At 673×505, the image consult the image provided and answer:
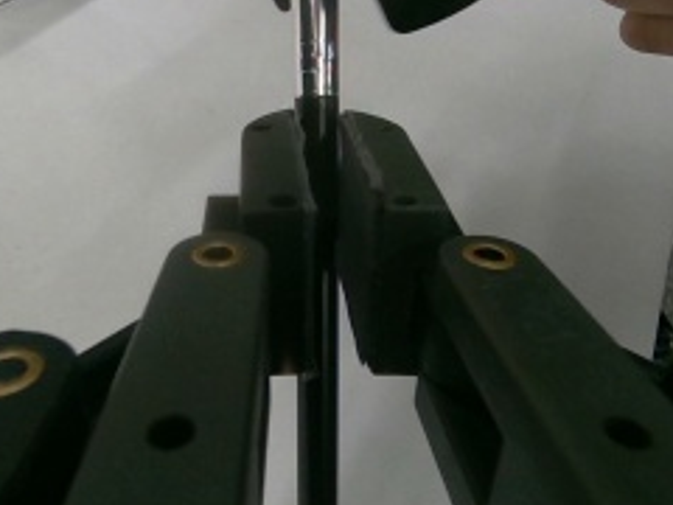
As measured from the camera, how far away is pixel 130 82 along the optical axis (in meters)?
0.251

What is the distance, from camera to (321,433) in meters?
0.107

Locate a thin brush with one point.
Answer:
(315, 54)

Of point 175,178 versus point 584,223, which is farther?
point 584,223

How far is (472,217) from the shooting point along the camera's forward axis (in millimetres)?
252

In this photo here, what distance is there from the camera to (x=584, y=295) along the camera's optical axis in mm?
242

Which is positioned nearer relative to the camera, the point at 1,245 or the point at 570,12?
the point at 1,245

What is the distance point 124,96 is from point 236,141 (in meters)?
0.052

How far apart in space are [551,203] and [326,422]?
19.2cm

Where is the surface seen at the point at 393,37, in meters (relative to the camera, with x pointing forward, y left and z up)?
(0.318, -0.030, 0.113)

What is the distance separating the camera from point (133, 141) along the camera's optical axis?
23.2 centimetres

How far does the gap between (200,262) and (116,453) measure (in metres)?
0.031

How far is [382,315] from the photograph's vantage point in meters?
0.088

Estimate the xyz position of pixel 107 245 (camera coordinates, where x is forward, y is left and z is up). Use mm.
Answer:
(202, 78, 2)

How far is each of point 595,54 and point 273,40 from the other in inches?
7.40

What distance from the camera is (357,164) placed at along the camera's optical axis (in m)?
0.096

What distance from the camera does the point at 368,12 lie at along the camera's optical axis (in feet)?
1.073

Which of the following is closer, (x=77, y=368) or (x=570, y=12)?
(x=77, y=368)
